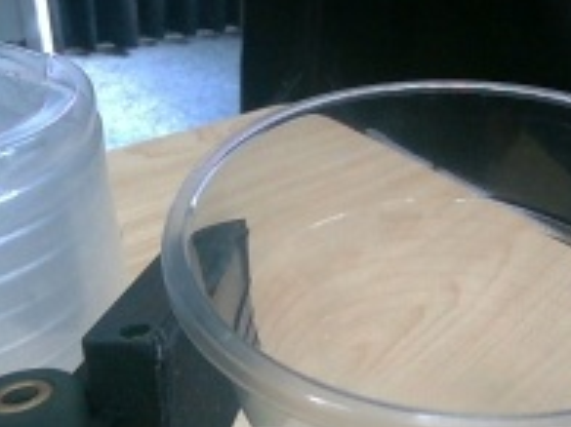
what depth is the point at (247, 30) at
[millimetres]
About 1449 millimetres.
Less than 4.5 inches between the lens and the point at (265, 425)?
Yes.
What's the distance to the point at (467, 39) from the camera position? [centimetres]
The depth is 128.3 centimetres.
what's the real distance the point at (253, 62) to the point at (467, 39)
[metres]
approx 0.484 metres
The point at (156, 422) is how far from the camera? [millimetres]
Close to 76 millimetres.
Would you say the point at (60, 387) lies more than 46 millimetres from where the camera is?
Yes.
